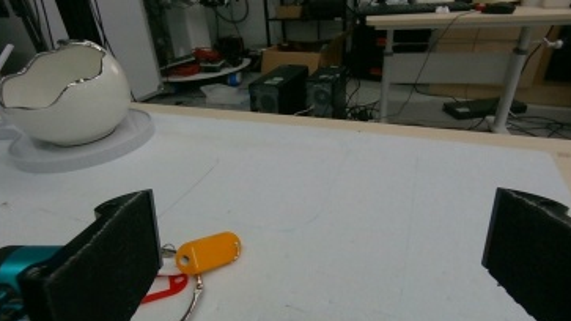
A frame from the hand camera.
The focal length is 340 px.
Is it true that the glossy white broken-eggshell bowl at (x=63, y=98) is anywhere but the left half of the image?
no
If a list named the orange tag at (x=209, y=252) as the compact one and the glossy white broken-eggshell bowl at (x=63, y=98) as the bulky one, would the list contain an error?
no
If both were moved onto an empty tray, which would take up less of its surface, the glossy white broken-eggshell bowl at (x=63, y=98) or the orange tag at (x=209, y=252)?
the orange tag
